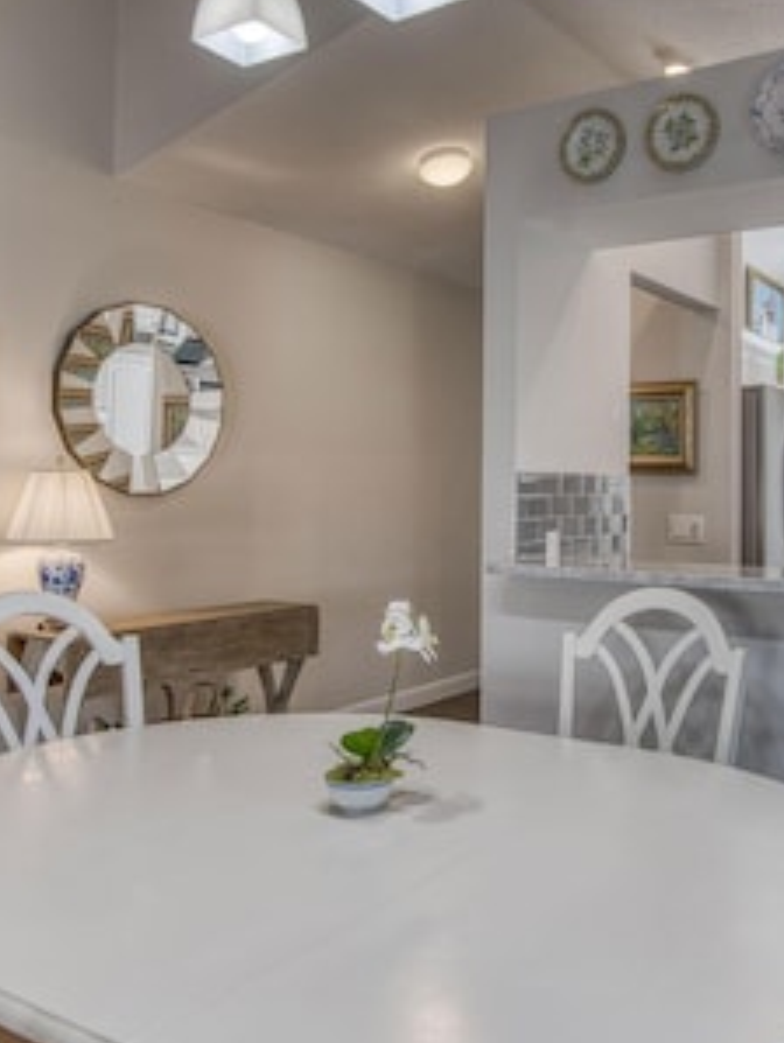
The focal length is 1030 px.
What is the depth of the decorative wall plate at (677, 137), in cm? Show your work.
Endpoints: (682, 91), (682, 173)
Physical span ≈ 22.3 cm
Span in the image = 173 − 91 = 82 px
Depth = focal length × physical span / span in the image = 1030 × 22.3 / 82 = 280.1 cm
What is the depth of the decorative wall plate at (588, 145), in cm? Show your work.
Endpoints: (590, 106), (590, 185)
Physical span ≈ 22.6 cm
Span in the image = 185 − 106 = 79 px
Depth = focal length × physical span / span in the image = 1030 × 22.6 / 79 = 294.7 cm
